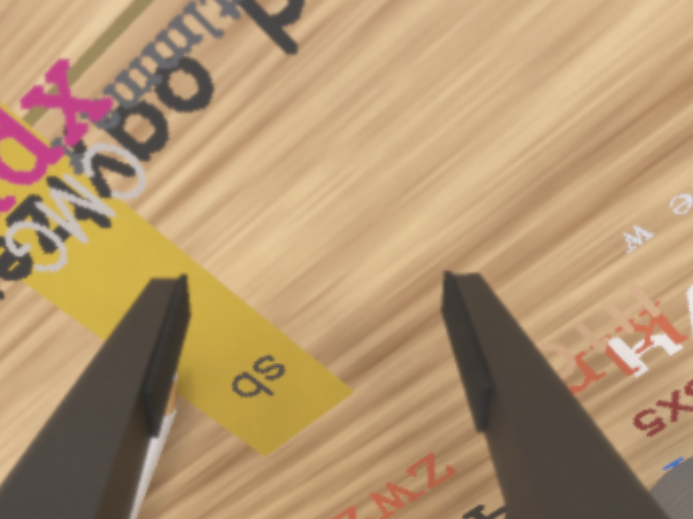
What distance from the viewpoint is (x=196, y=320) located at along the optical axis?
178mm

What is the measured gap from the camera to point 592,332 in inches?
7.48

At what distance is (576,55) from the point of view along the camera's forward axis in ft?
0.49

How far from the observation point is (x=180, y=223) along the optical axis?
0.534 feet

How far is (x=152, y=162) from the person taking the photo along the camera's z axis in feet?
0.51

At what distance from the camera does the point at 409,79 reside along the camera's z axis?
14.8 centimetres

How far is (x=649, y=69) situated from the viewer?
0.496ft

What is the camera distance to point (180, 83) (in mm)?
145

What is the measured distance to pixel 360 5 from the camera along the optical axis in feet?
0.46
